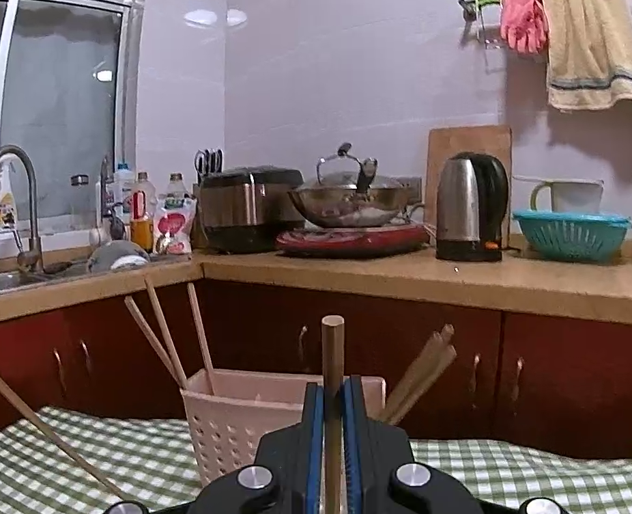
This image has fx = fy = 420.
**Question:** What's the depth of the spot at <237, 33> in this frame? In mm, please. Roughly is fine. Number only.
**Answer:** 1701

**Question:** Does the spot at <177, 292> lie farther from the camera than the spot at <97, 489>? True or false?
**Answer:** true

**Question:** Camera-to-spot at <299, 455> range? In mm, please. Roughly is fine. Number only.
**Answer:** 82

**Question:** Need the farther of the spot at <200, 391> and the spot at <181, 275> from the camera.
**Answer:** spot at <181, 275>

